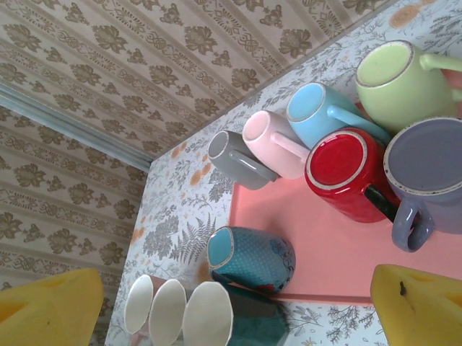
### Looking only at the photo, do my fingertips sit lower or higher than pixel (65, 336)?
Higher

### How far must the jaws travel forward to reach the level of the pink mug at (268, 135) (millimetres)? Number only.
296

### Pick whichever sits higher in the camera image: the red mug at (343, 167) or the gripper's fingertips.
The red mug at (343, 167)

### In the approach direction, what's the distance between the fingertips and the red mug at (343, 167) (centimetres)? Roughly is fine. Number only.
19

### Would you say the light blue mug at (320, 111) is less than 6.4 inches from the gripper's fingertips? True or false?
False

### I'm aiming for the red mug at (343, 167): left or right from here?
right

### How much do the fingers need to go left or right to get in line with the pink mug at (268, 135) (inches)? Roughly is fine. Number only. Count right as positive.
2

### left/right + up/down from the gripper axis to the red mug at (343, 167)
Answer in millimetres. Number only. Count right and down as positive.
(114, 46)

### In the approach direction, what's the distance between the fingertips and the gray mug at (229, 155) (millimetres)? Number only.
338

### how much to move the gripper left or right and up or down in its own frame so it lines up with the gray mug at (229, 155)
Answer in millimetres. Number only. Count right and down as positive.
(-3, 89)

